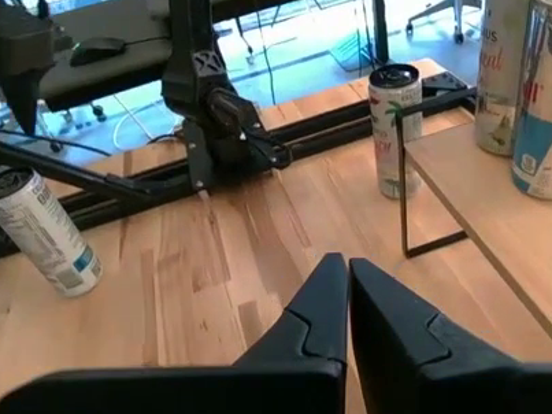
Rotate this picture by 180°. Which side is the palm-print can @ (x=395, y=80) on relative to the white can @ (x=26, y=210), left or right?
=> left
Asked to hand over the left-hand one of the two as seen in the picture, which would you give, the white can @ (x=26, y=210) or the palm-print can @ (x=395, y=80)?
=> the white can
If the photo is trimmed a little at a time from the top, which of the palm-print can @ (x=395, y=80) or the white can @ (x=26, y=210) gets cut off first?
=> the palm-print can
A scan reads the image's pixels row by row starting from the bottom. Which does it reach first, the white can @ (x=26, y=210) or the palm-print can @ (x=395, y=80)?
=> the white can
